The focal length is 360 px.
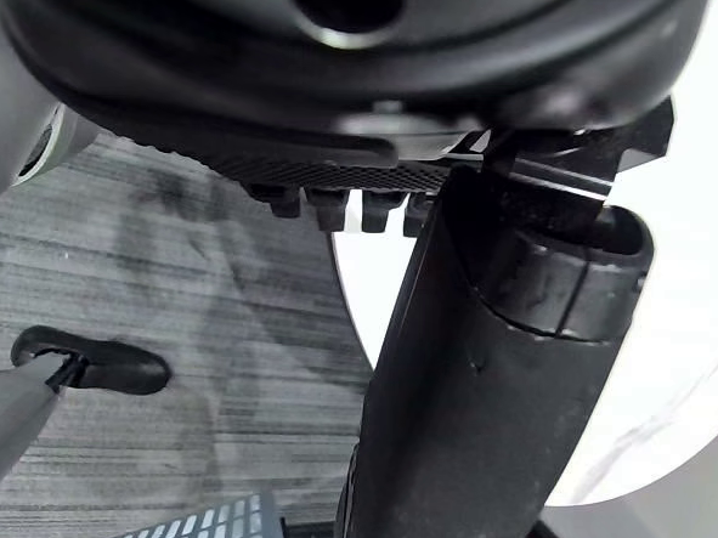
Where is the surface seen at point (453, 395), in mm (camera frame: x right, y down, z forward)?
(14, 18, 52)

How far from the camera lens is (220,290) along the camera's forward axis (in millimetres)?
626

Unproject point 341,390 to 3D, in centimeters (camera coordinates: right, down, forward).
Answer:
(-3.5, 24.7, 73.1)

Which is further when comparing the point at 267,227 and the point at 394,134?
the point at 267,227

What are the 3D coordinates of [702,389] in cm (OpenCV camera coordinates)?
(45.3, 15.8, 45.2)

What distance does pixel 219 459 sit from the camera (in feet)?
2.259

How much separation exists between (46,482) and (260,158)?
32.69 inches

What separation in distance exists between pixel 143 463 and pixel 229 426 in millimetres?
150

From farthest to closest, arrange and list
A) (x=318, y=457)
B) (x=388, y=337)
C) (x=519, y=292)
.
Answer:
(x=318, y=457) → (x=388, y=337) → (x=519, y=292)

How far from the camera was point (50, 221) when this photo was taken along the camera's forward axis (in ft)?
1.800

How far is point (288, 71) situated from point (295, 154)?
0.017 m

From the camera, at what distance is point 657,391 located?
42.9 centimetres

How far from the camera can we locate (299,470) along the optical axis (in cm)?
74.1

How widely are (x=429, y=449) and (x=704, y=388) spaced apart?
2.000 feet

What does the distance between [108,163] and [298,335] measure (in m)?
0.398

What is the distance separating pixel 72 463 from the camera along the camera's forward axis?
0.618 m

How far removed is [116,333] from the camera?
1.959ft

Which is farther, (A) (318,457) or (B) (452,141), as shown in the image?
(A) (318,457)

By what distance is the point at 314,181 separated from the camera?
3.62 inches

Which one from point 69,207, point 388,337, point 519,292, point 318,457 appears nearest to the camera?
point 519,292

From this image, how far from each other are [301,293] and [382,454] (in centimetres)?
61.3

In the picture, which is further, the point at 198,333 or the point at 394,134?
the point at 198,333

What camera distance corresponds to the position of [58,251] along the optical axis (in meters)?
0.558
